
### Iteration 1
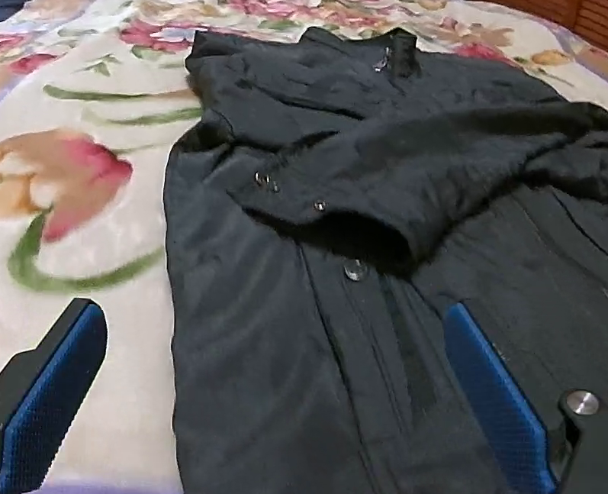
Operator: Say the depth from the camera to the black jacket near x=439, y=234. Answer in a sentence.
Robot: The camera is 28.1 cm from the black jacket near x=439, y=234.
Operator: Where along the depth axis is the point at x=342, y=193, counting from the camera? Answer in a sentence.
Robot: That's 29.4 cm.
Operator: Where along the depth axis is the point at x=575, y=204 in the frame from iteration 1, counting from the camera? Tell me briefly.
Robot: 34.8 cm from the camera.

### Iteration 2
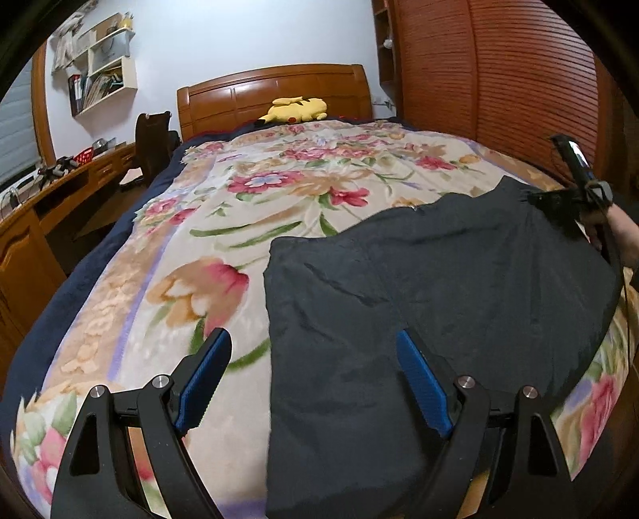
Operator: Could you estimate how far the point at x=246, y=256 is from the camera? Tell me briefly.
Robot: About 33.5 cm.
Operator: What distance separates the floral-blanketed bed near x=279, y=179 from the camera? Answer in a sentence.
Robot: I'd say 58.7 cm.
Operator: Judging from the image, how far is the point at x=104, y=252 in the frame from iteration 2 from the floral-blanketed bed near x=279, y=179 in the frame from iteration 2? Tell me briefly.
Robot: Roughly 46.3 cm.
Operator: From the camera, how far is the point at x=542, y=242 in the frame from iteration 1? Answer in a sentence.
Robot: I'd estimate 29.4 cm.
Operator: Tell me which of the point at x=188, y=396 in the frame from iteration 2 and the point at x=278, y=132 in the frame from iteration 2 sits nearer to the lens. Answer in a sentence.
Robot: I'd say the point at x=188, y=396 in the frame from iteration 2.
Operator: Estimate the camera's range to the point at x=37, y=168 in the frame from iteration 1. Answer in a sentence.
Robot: It's 31.0 cm away.
